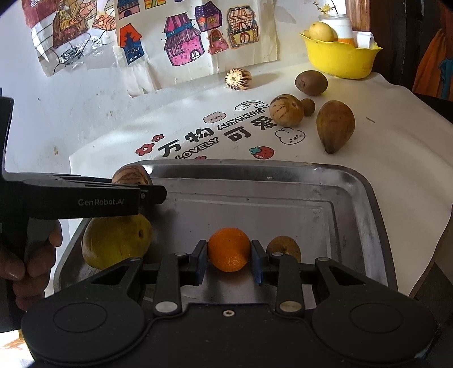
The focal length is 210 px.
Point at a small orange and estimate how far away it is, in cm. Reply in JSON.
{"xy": [228, 249], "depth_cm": 13.3}
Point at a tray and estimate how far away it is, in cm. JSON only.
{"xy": [365, 204], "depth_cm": 17.4}
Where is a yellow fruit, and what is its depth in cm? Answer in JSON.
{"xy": [113, 241], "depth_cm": 13.8}
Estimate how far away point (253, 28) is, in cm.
37.0
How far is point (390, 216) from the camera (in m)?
0.172
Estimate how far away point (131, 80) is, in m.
0.332
